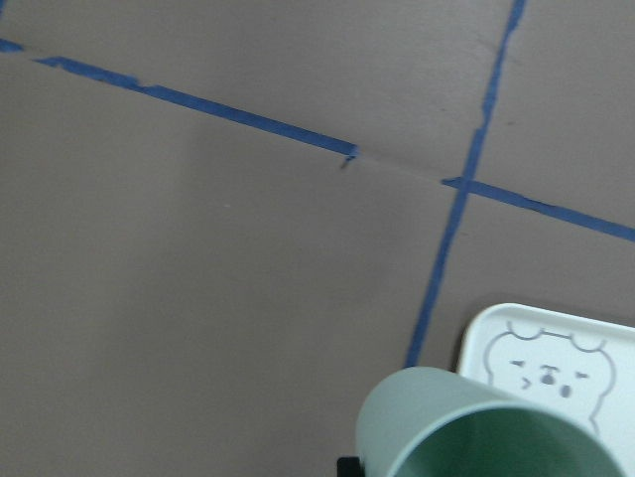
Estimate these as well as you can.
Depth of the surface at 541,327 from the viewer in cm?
About 35.5 cm from the camera.

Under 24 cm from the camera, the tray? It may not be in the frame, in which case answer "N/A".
no

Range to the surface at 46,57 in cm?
36.0 cm from the camera.

